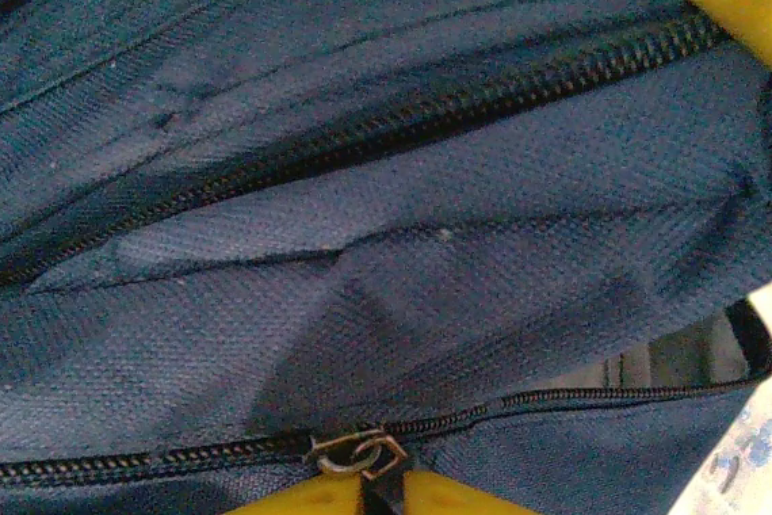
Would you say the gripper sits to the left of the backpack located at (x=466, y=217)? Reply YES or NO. YES
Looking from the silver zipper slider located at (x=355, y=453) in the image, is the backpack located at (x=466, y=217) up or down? up
